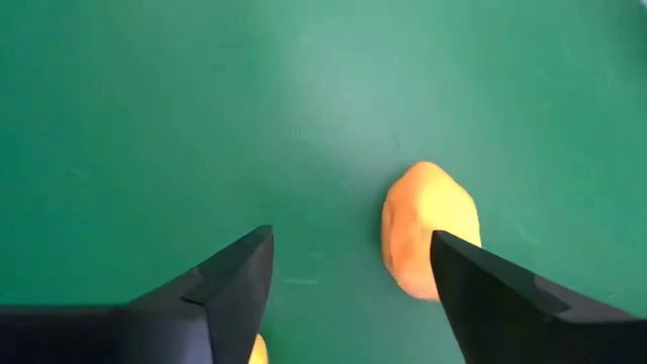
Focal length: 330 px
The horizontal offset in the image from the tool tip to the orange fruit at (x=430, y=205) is 1.7 inches right.
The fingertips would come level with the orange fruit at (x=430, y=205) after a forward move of 2.2 inches.
